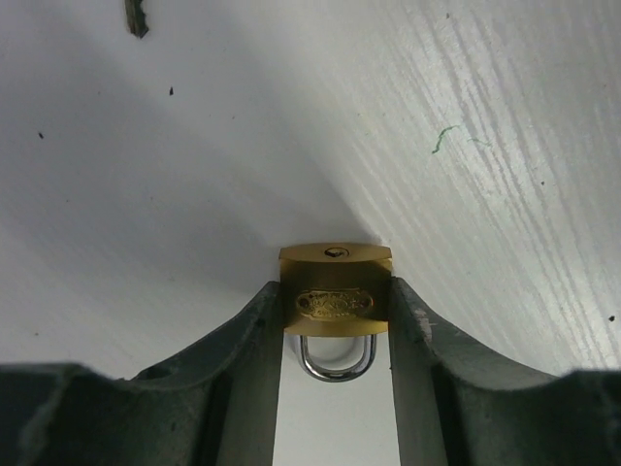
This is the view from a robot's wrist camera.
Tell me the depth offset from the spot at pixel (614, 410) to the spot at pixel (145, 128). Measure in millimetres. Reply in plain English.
Approximately 96mm.
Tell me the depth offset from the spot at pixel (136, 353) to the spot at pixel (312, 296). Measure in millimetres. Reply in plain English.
Approximately -24mm.
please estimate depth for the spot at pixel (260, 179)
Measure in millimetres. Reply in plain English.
I'd estimate 132mm.
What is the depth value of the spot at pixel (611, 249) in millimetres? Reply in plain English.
It's roughly 141mm from the lens.
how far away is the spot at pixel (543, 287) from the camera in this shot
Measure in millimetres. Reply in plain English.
I'd estimate 148mm.
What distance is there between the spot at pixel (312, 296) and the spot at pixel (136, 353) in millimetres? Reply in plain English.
Estimated: 75mm.
